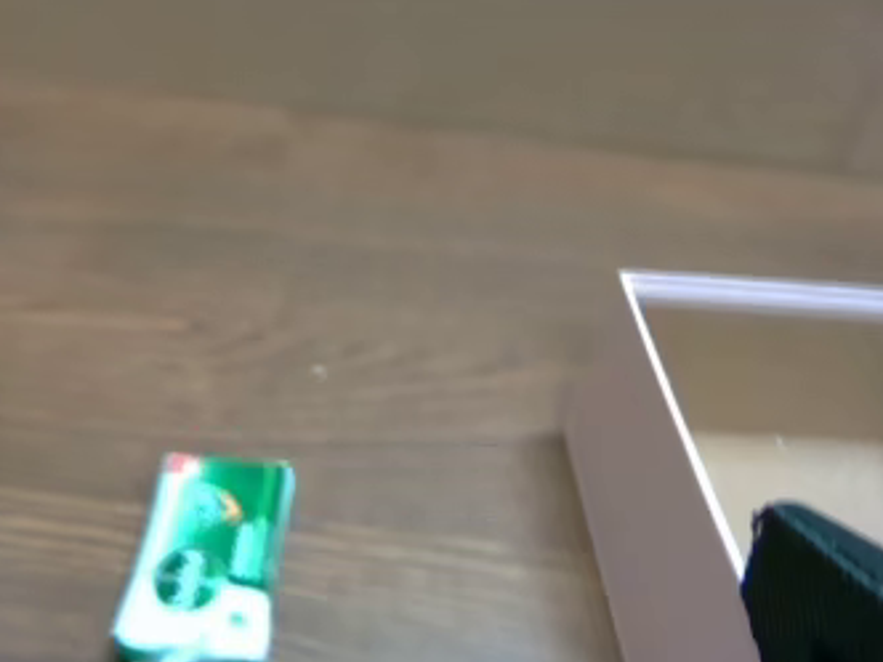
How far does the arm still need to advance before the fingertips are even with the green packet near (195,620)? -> about 0.143 m
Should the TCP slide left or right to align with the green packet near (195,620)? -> left
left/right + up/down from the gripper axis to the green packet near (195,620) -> left 0.048 m, then down 0.190 m
